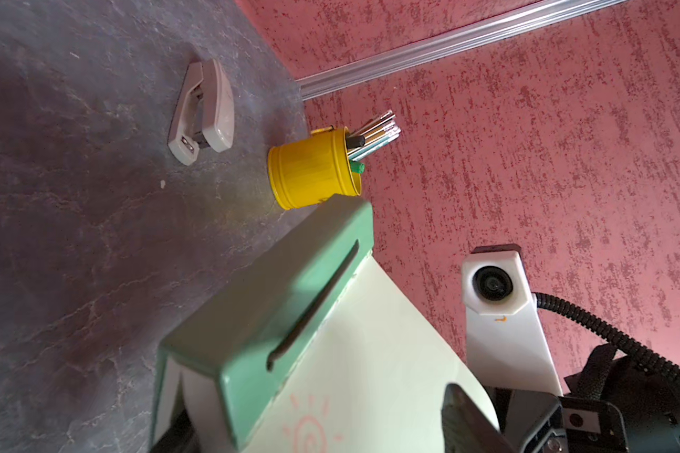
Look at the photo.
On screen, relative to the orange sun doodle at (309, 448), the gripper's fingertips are higher.
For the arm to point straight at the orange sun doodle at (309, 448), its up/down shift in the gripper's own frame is 0.2 centimeters down.
